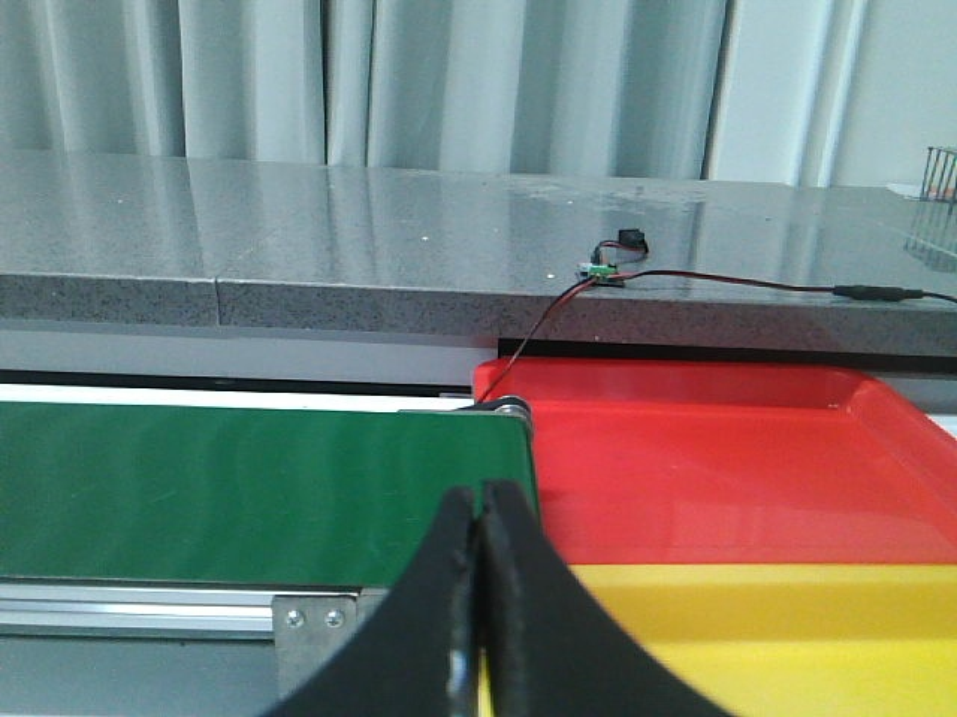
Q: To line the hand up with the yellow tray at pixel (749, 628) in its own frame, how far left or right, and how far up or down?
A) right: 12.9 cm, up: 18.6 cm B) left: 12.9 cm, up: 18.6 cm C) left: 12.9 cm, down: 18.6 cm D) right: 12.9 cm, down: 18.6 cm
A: D
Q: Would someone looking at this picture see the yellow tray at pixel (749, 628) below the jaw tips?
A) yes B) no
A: A
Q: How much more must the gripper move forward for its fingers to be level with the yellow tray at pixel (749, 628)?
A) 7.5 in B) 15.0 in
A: A
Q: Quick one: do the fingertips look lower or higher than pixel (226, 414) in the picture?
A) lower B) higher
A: A
